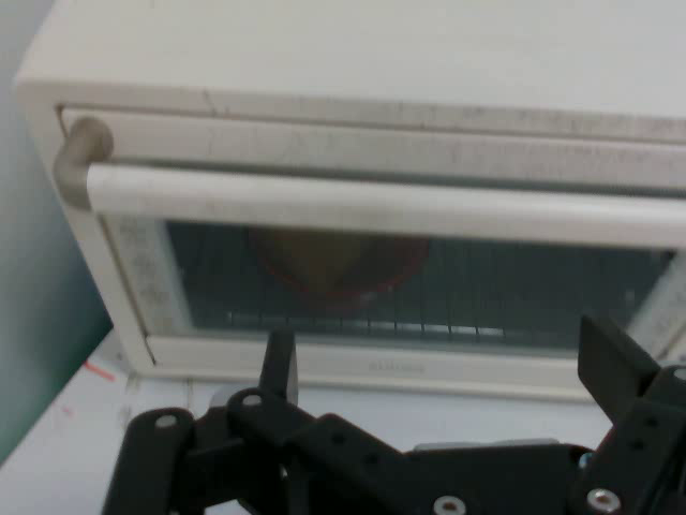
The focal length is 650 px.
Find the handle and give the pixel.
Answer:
[386, 205]

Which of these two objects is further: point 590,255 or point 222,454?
point 590,255

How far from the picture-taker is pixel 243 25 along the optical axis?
373 millimetres

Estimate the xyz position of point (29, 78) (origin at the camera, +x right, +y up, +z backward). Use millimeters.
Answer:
(-163, 92, -339)

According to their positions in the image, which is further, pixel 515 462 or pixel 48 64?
pixel 48 64

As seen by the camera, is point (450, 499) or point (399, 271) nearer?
point (450, 499)

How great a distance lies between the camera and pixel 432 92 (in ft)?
1.124

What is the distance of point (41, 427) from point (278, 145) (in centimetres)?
34.2

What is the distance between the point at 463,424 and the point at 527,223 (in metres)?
0.244

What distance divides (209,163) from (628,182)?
236mm

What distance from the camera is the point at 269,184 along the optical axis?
1.072ft

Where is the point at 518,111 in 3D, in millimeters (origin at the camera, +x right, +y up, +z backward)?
(91, 76, -339)

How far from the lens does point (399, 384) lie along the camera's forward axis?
53.4 cm

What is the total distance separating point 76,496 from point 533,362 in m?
0.360

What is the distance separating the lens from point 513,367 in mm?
513

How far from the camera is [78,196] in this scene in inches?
12.64

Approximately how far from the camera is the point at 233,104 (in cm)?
34.4

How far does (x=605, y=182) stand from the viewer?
366mm
